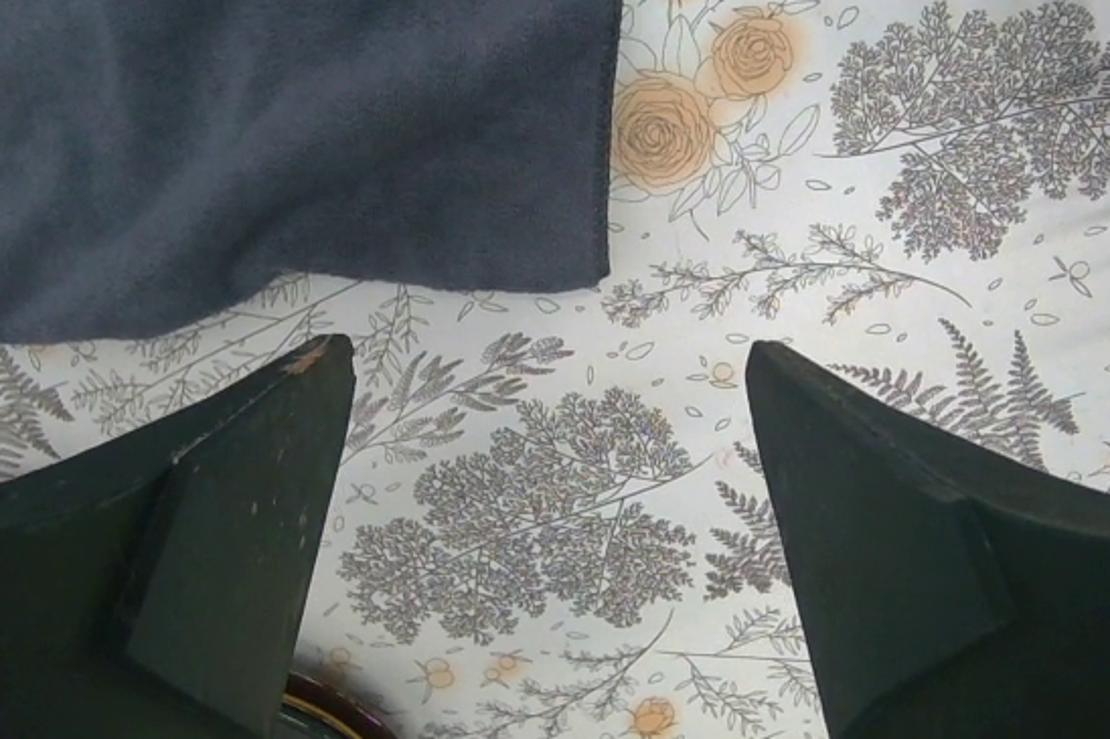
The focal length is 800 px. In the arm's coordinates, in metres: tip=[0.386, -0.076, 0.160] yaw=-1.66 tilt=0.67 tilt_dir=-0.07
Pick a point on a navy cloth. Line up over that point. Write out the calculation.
Navy cloth: at (248, 31)
Going straight down, the gripper lands at: (561, 236)
Error right in the picture ≈ -0.103 m
Error up in the picture ≈ 0.068 m
Picture right, in the arm's axes = (cos(yaw), sin(yaw)) = (cos(-1.66), sin(-1.66)) = (-0.089, -0.996)
Picture up, in the arm's axes = (-sin(yaw), cos(yaw)) = (0.996, -0.089)
Move = error right × picture right + error up × picture up = -0.103 × (-0.089, -0.996) + 0.068 × (0.996, -0.089) = (0.077, 0.097) m
New position = tip + move = (0.386, -0.076) + (0.077, 0.097) = (0.463, 0.021) m
Length of the move = √(0.077² + 0.097²) = 0.124 m
Already lined up (within 0.02 m)? 0.124 ≥ 0.02, so no
